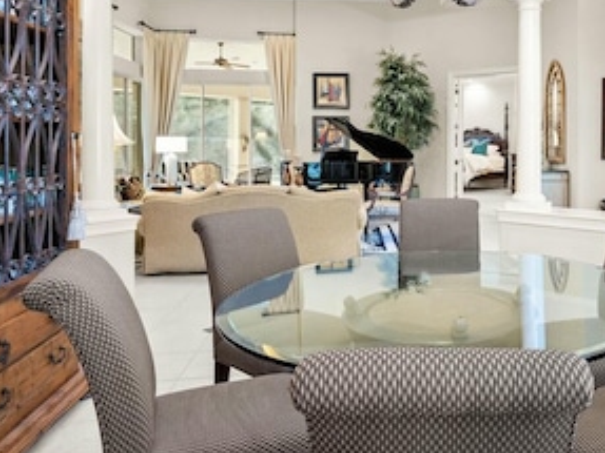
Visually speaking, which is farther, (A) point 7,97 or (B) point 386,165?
(B) point 386,165

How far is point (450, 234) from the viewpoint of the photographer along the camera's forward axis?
3.38 metres

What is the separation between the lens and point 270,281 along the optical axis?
100 inches

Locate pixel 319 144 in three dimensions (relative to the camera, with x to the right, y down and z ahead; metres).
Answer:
(0.29, -1.26, 10.11)

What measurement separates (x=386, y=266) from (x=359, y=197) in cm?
336

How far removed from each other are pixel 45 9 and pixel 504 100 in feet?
35.4

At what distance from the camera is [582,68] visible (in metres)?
6.76

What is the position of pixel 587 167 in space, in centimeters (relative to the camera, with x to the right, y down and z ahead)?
(315, -63, 690)

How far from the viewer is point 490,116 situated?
41.2 feet

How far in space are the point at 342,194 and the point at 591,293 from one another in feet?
13.0

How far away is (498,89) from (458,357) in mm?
12380

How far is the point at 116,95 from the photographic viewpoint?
30.0ft

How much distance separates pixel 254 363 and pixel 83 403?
4.87ft

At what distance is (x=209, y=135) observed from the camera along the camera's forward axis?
35.3 ft

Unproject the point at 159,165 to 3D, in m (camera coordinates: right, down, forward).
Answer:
(-1.97, -0.93, 10.13)

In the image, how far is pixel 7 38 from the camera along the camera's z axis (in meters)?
2.60

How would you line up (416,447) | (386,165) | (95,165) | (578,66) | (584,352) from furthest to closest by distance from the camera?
(386,165), (578,66), (95,165), (584,352), (416,447)

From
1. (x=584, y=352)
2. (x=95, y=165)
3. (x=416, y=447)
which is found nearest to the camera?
(x=416, y=447)

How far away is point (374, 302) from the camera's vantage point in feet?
7.24

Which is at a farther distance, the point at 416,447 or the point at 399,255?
the point at 399,255

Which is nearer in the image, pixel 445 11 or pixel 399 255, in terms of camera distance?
pixel 399 255

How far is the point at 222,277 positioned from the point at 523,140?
2.55m

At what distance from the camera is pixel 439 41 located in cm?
919
